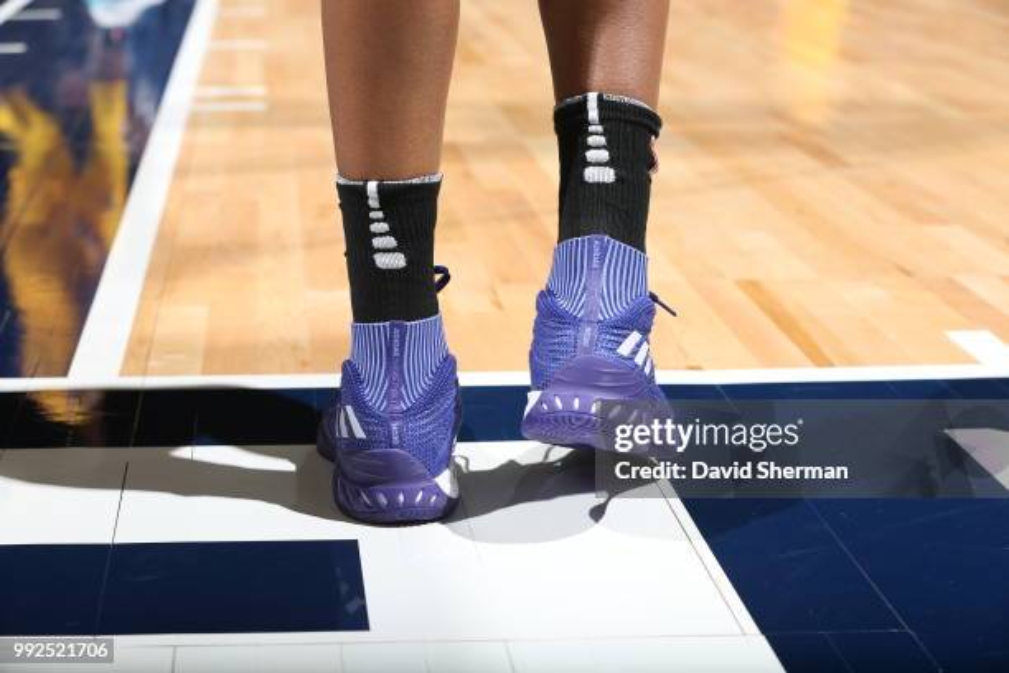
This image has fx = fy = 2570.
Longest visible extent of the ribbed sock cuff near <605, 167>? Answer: 0.12 metres
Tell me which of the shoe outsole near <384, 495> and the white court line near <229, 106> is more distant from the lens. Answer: the white court line
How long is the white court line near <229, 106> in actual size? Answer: 0.12 metres
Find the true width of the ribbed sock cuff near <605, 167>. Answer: 0.08 metres
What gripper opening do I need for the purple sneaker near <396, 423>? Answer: 0.11 metres
